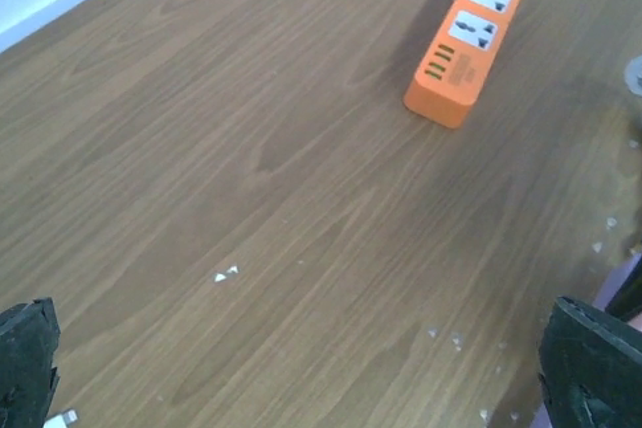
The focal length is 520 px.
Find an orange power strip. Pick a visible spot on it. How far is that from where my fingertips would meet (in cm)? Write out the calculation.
Where the fingertips would meet: pixel (296, 333), depth: about 9.5 cm
Orange power strip: pixel (450, 74), depth: about 39.2 cm
Ahead = object depth - fingertip depth = 39.2 - 9.5 = 29.7 cm
Right of the fingertips: about 11.9 cm
Down from the fingertips: about -8.9 cm
Distance = sqrt(ahead^2 + right^2 + down^2) = sqrt(29.7^2 + 11.9^2 + (-8.9)^2) = 33.2 cm
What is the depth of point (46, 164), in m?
0.363
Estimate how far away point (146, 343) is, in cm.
30.6
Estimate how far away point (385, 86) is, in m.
0.421
